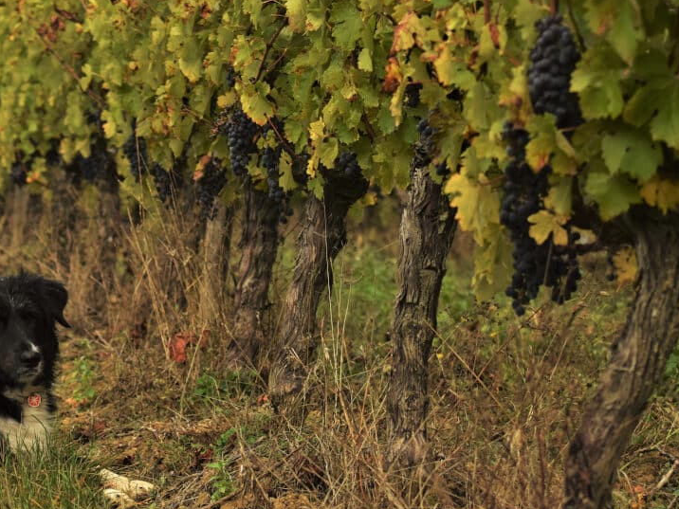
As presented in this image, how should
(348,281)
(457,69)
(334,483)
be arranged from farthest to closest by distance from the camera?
(348,281) → (334,483) → (457,69)

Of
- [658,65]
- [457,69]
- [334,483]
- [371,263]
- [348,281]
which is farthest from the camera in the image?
[371,263]

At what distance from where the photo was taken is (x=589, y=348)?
226 inches

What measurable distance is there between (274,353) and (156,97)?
217cm

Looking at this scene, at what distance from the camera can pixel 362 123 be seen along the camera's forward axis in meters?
4.62

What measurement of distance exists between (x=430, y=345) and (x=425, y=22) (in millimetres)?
1488

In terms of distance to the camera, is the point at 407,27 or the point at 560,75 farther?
the point at 407,27

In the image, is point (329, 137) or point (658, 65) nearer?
point (658, 65)

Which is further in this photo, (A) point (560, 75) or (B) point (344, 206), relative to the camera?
(B) point (344, 206)

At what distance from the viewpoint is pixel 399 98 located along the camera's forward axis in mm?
3927

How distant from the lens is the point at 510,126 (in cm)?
298

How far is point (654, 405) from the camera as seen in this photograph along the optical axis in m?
5.15

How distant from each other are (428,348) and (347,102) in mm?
1270

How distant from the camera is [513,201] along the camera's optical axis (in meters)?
3.09

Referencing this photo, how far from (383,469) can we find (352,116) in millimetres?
1708

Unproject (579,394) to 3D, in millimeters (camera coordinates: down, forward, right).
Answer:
(765, 4951, 1309)

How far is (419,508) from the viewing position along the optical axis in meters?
3.87

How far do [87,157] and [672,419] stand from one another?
595 centimetres

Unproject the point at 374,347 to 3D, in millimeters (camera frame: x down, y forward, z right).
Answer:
(640, 6220, 238)

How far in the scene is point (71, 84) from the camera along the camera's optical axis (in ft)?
29.1

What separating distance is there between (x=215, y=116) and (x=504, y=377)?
2.71 meters

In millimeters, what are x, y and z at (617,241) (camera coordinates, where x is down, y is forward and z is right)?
(-47, 3277, 998)

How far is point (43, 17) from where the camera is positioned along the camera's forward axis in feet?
28.3
